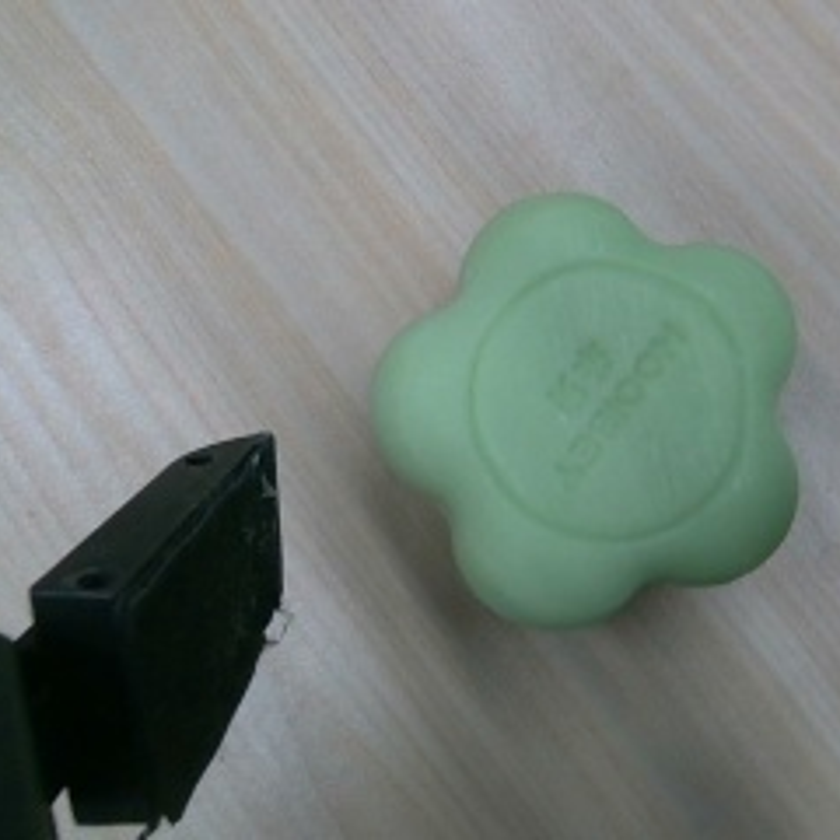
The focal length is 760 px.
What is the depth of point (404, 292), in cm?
14.1
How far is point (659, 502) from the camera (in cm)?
10.4
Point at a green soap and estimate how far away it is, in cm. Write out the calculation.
Location: (579, 393)
Edge pixels: (580, 196), (589, 620)
Size in the image = sqrt((589 - 580)^2 + (620 - 196)^2) = 424 px
Actual size ≈ 6.0 cm
Distance = focal length * actual size / size in the image = 760 * 6.0 / 424 = 10.8 cm
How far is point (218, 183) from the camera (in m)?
0.141
